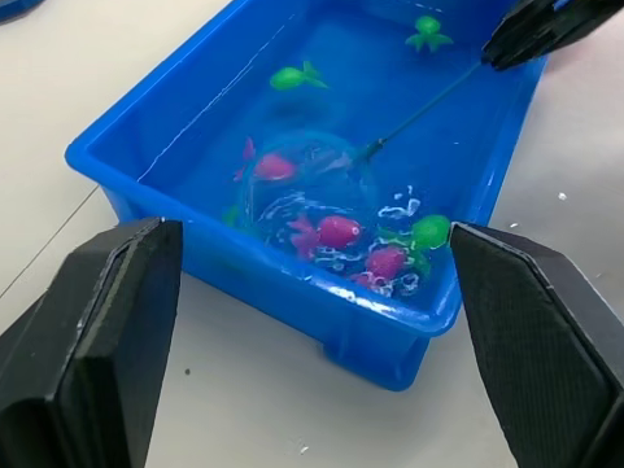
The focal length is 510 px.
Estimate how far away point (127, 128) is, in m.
0.259
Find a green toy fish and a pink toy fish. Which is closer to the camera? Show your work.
Green toy fish: at (427, 25), depth ≈ 38.7 cm
Pink toy fish: at (387, 261), depth ≈ 26.0 cm
Compare the depths: 26.0 < 38.7
Closer: pink toy fish
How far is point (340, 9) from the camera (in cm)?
41.5
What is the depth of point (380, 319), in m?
0.194
